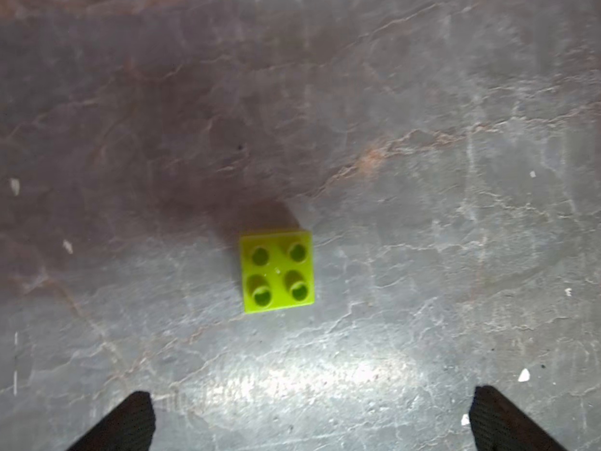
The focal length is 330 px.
Operator: Can you tell me the distance from the gripper's fingers to the lime square plastic brick at x=276, y=254? Roughly is fine. Say it as you would aloud.
Robot: six centimetres
